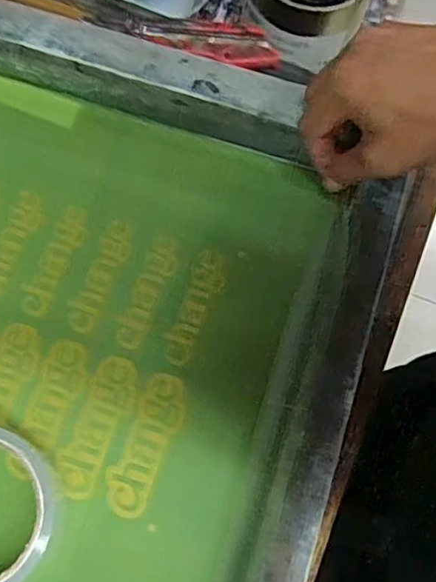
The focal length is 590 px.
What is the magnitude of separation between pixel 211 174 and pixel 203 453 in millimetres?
197

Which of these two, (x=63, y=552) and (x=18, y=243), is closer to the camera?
(x=63, y=552)

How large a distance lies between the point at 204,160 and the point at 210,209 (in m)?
0.038

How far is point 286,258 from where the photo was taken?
16.44 inches

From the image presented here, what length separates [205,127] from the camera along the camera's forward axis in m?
0.435

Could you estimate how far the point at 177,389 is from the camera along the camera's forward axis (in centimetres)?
37.9

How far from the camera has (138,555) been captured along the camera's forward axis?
0.345 meters

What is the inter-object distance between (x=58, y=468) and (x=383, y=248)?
0.246 metres

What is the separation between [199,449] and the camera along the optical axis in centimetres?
37.0

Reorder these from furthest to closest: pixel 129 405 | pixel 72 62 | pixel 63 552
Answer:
pixel 72 62 → pixel 129 405 → pixel 63 552

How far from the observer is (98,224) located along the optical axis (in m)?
0.412

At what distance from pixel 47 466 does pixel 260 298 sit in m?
0.177

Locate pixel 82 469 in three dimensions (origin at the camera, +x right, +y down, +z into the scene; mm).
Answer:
(-84, 111, 356)

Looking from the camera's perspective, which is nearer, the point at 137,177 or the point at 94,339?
the point at 94,339

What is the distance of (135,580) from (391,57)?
32.6 centimetres

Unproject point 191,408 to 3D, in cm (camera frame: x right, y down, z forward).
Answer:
(-1.8, 7.6, 37.8)

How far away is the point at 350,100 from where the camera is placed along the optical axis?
0.340 meters

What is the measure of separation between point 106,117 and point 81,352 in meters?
0.179

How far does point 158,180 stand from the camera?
0.430 m

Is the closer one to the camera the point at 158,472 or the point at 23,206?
the point at 158,472

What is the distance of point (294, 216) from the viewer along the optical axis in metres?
0.427

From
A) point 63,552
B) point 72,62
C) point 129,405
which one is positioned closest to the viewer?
point 63,552

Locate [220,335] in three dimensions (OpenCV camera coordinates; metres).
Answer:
(0.001, 0.030, 0.396)
